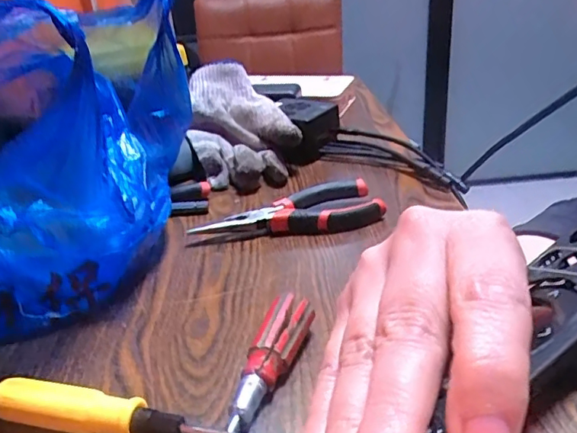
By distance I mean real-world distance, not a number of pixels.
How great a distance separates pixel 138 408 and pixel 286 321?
0.09m

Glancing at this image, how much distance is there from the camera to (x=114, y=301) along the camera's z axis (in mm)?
359

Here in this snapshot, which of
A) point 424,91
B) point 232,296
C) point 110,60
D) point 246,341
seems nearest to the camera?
point 246,341

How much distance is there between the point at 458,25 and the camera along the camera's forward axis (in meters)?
1.77

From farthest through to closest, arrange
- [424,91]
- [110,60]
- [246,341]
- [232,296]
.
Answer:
[424,91] > [110,60] > [232,296] > [246,341]

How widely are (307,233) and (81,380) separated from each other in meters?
0.20

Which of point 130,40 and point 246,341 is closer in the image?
point 246,341

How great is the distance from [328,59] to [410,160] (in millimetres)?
977

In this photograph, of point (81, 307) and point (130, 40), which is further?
point (130, 40)

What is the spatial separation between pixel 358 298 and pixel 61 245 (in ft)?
0.80

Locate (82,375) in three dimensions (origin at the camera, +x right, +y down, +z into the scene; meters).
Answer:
(-0.116, 0.090, 0.302)

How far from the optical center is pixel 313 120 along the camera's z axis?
0.56 metres

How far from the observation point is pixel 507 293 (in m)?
0.12

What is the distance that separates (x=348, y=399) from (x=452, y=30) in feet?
6.02

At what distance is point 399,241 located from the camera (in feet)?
0.55

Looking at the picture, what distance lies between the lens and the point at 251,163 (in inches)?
20.51

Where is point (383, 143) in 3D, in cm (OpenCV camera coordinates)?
(10.1, -7.7, 56.8)

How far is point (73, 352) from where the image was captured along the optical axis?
1.051ft

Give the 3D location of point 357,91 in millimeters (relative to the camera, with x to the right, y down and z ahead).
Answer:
(99, -181, 769)

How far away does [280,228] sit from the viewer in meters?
0.43

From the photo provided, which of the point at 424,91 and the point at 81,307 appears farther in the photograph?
the point at 424,91

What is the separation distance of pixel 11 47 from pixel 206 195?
0.643 ft

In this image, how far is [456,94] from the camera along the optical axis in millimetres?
1855
